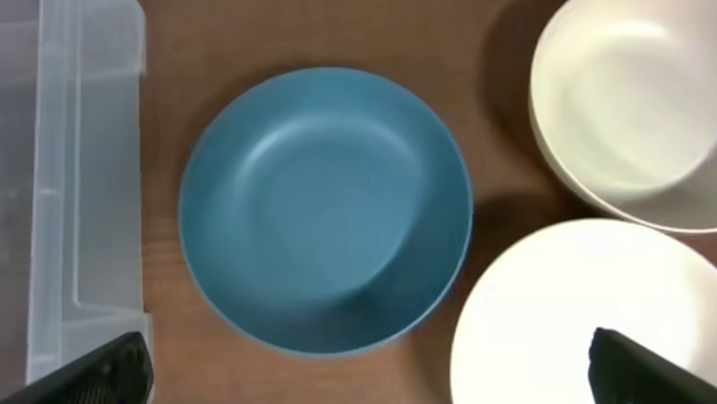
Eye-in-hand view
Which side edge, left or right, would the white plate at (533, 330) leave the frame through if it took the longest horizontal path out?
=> left
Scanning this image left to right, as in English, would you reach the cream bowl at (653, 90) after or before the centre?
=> after
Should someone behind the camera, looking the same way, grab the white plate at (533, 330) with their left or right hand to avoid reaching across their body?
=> right
